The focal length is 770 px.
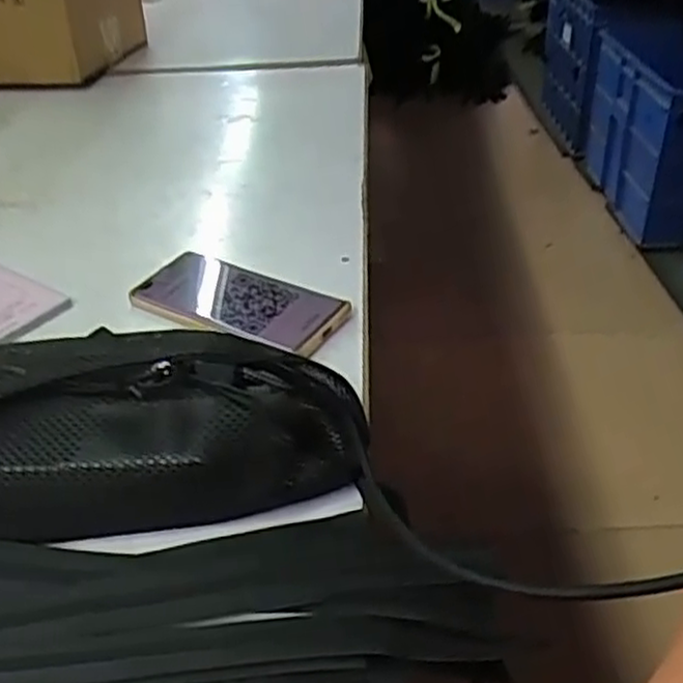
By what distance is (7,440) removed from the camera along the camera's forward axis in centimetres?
40.1

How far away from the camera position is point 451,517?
2099 millimetres

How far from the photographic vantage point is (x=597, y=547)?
4.569 ft

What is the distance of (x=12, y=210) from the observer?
741 mm

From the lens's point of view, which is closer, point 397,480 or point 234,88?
point 234,88

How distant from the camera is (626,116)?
213.2 cm

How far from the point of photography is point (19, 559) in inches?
15.62

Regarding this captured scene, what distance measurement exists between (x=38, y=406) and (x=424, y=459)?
170.7cm

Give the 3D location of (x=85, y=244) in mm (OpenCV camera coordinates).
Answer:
(-234, -89, 700)

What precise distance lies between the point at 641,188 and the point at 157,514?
1950mm

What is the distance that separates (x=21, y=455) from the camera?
1.306 feet

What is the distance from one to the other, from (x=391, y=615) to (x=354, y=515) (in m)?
0.062

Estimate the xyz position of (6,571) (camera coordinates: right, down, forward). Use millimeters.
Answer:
(-170, 117, 392)

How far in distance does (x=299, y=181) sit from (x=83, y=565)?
52.2 centimetres

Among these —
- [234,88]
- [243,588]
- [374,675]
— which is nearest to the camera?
[374,675]

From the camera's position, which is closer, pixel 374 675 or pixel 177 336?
pixel 374 675

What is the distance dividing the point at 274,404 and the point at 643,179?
6.315ft

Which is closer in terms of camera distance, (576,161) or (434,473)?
(434,473)

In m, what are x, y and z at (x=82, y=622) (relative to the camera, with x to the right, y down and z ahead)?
(-0.125, 0.135, 0.371)

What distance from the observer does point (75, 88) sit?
1007 millimetres

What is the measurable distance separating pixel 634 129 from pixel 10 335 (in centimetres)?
194.6

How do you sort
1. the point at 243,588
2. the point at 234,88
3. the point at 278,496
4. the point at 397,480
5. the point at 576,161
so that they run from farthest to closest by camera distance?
the point at 576,161 → the point at 397,480 → the point at 234,88 → the point at 278,496 → the point at 243,588

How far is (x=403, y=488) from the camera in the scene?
2.043 m
